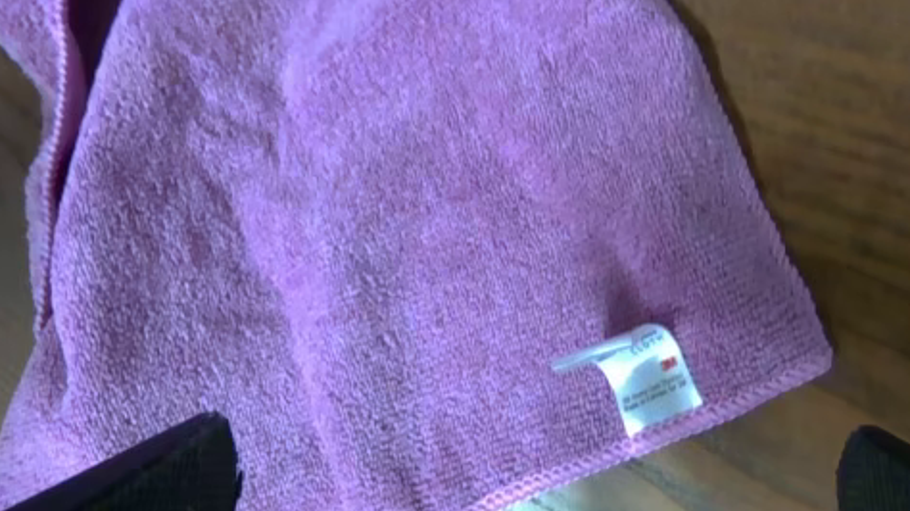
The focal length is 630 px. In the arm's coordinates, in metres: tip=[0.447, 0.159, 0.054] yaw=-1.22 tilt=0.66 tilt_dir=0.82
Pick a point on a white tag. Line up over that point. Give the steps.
White tag: pixel (640, 360)
Where the gripper would land: (616, 421)
Gap right in the image ≈ 0.005 m
Gap up in the image ≈ 0.015 m
Image right, in the arm's axes = (cos(yaw), sin(yaw)) = (cos(-1.22), sin(-1.22)) = (0.344, -0.939)
Image up, in the arm's axes = (-sin(yaw), cos(yaw)) = (0.939, 0.344)
Move = gap right × image right + gap up × image up = 0.005 × (0.344, -0.939) + 0.015 × (0.939, 0.344) = (0.016, 0.000) m
Target = tip + move = (0.447, 0.159) + (0.016, 0.000) = (0.463, 0.159) m
Length of the move = √(0.016² + 0.000²) = 0.016 m
Already lined up (within 0.02 m)? 0.016 < 0.02, so yes
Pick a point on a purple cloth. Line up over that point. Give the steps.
Purple cloth: pixel (388, 181)
Where the gripper would land: (616, 421)
Gap right in the image ≈ -0.067 m
Gap up in the image ≈ 0.065 m
Image right, in the arm's axes = (cos(yaw), sin(yaw)) = (cos(-1.22), sin(-1.22)) = (0.344, -0.939)
Image up, in the arm's axes = (-sin(yaw), cos(yaw)) = (0.939, 0.344)
Move = gap right × image right + gap up × image up = -0.067 × (0.344, -0.939) + 0.065 × (0.939, 0.344) = (0.038, 0.085) m
Target = tip + move = (0.447, 0.159) + (0.038, 0.085) = (0.485, 0.244) m
Length of the move = √(0.038² + 0.085²) = 0.093 m
Already lined up (within 0.02 m)? 0.093 ≥ 0.02, so no
